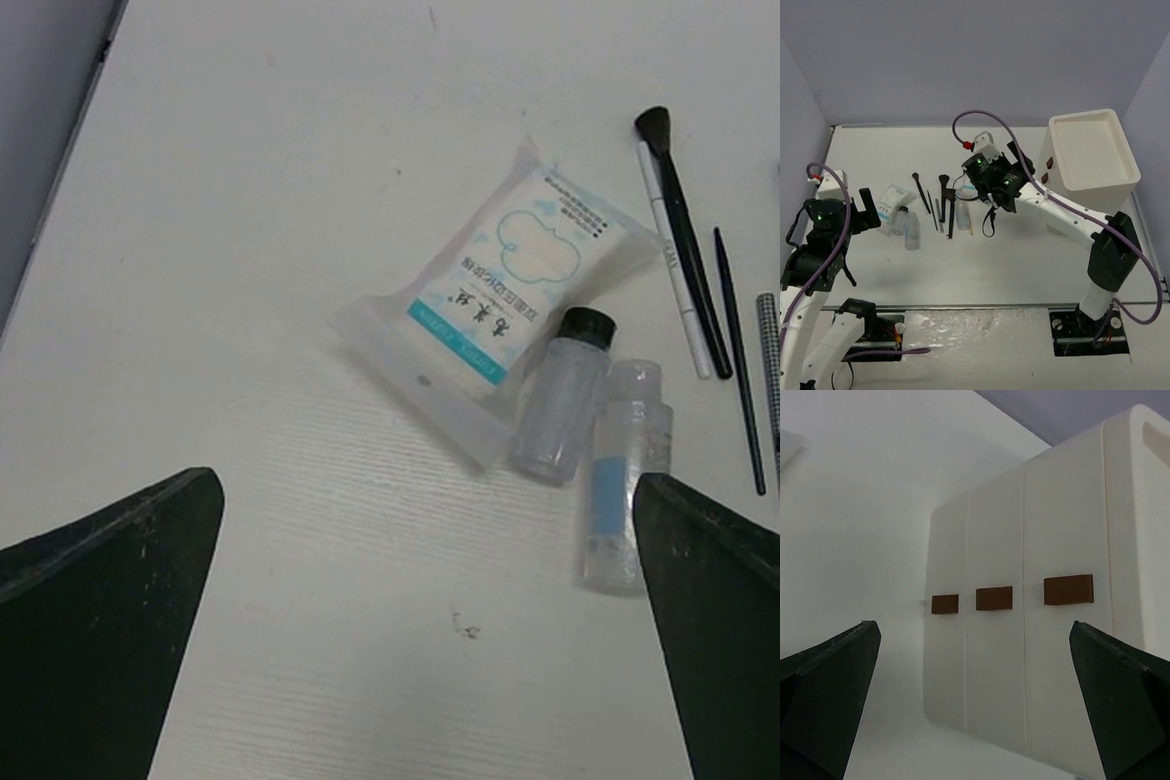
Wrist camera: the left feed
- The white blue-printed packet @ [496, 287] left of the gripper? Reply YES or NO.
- NO
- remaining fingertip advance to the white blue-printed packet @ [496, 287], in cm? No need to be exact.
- 20 cm
